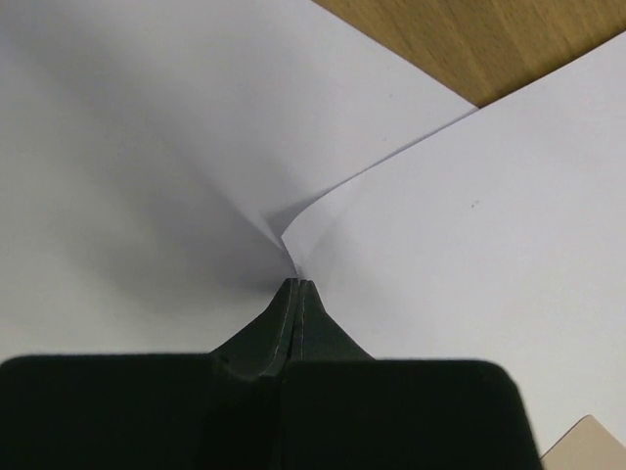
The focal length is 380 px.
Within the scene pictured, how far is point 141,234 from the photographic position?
0.130 metres

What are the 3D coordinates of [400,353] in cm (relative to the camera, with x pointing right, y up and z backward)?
(3.9, -5.3, -17.7)

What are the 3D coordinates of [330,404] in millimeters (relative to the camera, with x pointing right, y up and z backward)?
(1, -13, -31)

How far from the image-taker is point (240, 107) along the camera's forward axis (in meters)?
0.125

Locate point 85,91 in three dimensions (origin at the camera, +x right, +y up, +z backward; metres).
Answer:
(-0.068, 0.044, -0.112)

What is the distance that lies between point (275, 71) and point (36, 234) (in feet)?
0.306

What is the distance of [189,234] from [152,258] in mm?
15

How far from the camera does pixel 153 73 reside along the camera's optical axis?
11.5cm

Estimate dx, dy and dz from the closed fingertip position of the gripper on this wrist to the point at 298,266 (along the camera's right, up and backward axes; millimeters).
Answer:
(0, 8, 0)

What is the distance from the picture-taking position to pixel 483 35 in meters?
0.137

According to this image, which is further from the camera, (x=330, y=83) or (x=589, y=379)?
(x=589, y=379)

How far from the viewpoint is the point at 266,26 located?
0.119 m

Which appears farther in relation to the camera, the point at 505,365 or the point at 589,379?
the point at 589,379

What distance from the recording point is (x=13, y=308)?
12.8 centimetres

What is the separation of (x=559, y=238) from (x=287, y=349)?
0.512 feet

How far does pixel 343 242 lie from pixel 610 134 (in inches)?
5.02

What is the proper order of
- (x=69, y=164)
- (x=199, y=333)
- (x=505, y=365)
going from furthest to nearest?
(x=505, y=365) > (x=199, y=333) > (x=69, y=164)

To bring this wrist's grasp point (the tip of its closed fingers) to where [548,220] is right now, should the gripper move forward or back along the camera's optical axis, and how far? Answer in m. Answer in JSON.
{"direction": "forward", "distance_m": 0.024}

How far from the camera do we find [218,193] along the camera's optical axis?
0.132 meters

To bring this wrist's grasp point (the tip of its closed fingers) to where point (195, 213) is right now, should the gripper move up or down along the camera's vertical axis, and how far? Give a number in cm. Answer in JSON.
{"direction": "up", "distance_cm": 2.8}

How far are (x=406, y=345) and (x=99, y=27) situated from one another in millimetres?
165

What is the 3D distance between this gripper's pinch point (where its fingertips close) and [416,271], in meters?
0.052

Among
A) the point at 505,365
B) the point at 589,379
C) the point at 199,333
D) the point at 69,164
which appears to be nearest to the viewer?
the point at 69,164

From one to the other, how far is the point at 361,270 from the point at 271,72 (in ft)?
0.268

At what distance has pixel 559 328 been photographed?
0.652 feet

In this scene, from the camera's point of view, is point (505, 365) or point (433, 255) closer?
point (433, 255)

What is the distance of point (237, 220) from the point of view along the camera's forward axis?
137mm
